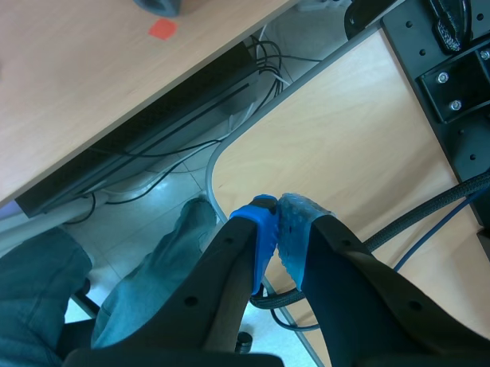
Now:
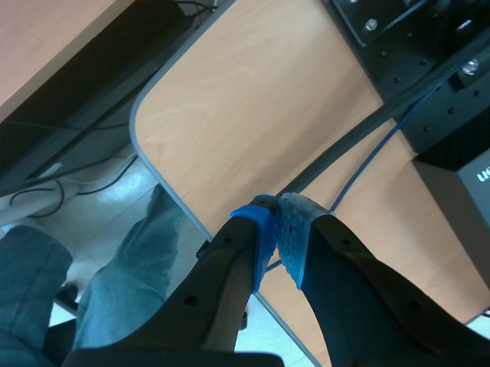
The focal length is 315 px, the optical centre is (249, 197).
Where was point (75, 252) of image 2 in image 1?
[95, 259]
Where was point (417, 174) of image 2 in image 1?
[481, 247]
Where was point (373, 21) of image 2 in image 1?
[458, 102]
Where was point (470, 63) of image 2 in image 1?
out of view
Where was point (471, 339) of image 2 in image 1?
on the gripper
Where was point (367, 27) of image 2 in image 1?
[451, 107]
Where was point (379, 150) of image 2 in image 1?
[445, 220]
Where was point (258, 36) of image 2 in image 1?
[342, 102]
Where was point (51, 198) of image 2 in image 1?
[82, 207]
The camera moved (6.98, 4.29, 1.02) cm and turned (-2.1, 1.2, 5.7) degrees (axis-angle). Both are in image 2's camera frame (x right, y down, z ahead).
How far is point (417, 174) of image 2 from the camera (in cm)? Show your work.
Same point in image 1: (481, 247)
Lens distortion: small
Without the rotation = (481, 247) rotated by (2.1, -1.2, -5.7) degrees = (473, 212)
Disparity in x = 473 - 417 = 56 px
Pixels from centre = 473 - 249 = 224 px
Depth = (focal length × move right - pixels from centre × move ahead) / disparity = (315 × 6.98 - 224 × 1.02) / 56 = (2198.7 - 228.48) / 56 = 1970.22 / 56 = 35.2 cm
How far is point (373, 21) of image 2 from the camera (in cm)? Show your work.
Same point in image 1: (458, 102)
Lens distortion: small
Without the rotation = (458, 102) rotated by (2.1, -1.2, -5.7) degrees = (440, 71)
Disparity in x = 440 - 373 = 67 px
Pixels from centre = 440 - 249 = 191 px
Depth = (focal length × move right - pixels from centre × move ahead) / disparity = (315 × 6.98 - 191 × 1.02) / 67 = (2198.7 - 194.82) / 67 = 2003.88 / 67 = 29.9 cm
